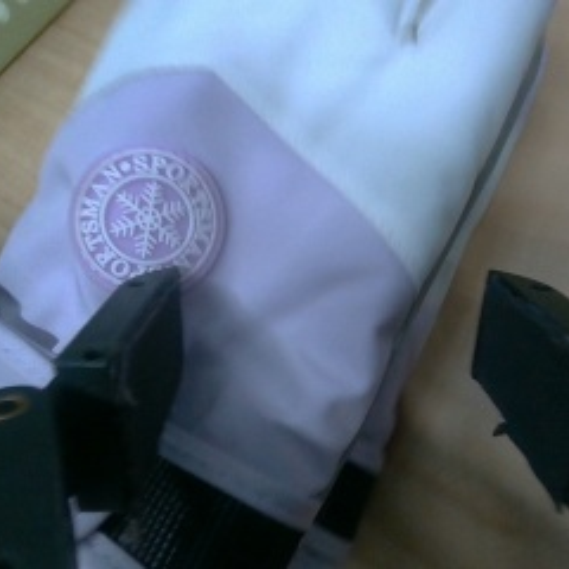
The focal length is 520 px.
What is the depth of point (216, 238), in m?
0.099
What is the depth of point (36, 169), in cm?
22.2
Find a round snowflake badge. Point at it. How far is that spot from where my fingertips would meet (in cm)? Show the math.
Where the fingertips would meet: pixel (319, 323), depth ~ 11.2 cm
Round snowflake badge: pixel (148, 221), depth ~ 9.9 cm
Ahead = object depth - fingertip depth = 9.9 - 11.2 = -1.3 cm
Right of the fingertips ~ -3.4 cm
Down from the fingertips ~ -2.1 cm
Distance = sqrt(ahead**2 + right**2 + down**2) = sqrt((-1.3)**2 + (-3.4)**2 + (-2.1)**2) = 4.2 cm
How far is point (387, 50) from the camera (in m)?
0.105
